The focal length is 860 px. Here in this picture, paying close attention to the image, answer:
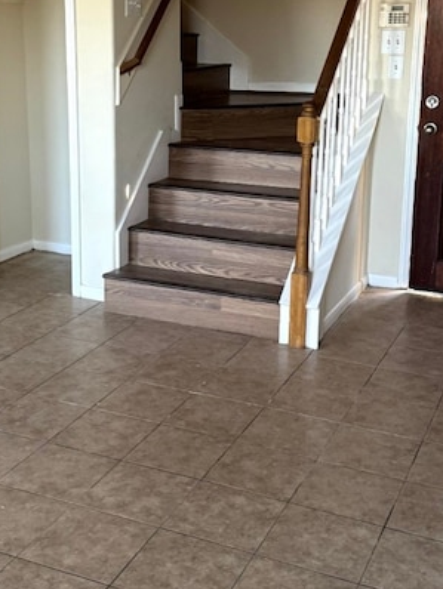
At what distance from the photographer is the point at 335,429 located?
320 centimetres

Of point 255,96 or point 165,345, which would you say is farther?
point 255,96

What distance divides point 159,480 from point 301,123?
1.61 metres

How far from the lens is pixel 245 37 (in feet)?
18.8

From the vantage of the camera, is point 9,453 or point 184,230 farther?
point 184,230

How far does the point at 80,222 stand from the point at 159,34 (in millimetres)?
1117

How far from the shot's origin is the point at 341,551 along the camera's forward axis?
2509 millimetres

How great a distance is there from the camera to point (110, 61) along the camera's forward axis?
4.19m

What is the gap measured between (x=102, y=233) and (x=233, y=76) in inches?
75.7

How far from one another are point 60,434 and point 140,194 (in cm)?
180

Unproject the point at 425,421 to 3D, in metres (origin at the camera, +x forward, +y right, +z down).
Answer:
(3.28, 0.76, 0.46)

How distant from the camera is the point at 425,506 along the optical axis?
273cm

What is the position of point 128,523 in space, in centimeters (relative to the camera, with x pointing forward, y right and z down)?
(260, -28, 67)

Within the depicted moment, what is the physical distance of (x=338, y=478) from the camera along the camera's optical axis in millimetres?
2877

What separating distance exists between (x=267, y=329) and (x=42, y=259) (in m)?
1.87

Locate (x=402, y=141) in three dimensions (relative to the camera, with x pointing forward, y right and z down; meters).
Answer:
(4.54, 0.96, -0.82)

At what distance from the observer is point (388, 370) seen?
3.71 m

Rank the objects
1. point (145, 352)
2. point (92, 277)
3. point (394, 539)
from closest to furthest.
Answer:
point (394, 539) < point (145, 352) < point (92, 277)

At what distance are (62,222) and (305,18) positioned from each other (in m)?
2.08

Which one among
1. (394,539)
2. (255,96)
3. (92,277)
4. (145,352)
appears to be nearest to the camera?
(394,539)

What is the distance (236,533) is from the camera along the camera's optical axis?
2572mm

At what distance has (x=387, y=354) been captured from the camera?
388 centimetres
